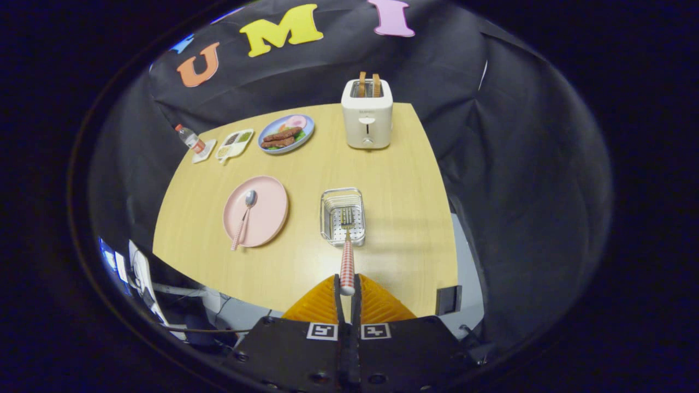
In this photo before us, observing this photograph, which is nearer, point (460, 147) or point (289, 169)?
point (289, 169)

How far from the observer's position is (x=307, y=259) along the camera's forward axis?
0.347 metres

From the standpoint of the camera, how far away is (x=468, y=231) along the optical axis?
93.1 centimetres

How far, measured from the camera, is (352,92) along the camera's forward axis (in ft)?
1.304

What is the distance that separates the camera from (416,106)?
0.732 metres

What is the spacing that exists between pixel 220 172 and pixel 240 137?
7.38 inches

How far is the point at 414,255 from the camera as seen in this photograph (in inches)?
13.02

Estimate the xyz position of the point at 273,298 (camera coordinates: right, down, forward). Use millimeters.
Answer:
(-173, 240, 291)

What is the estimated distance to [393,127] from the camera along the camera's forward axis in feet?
1.784

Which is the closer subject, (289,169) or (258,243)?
(258,243)

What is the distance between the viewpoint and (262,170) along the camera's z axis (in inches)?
19.10

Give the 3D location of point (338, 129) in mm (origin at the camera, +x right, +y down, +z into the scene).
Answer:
(-55, -281, 555)

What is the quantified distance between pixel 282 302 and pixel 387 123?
0.541 meters

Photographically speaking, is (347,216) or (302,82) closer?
(347,216)

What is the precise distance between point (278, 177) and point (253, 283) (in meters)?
0.335

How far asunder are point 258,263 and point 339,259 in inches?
7.77

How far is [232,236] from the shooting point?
1.182 ft
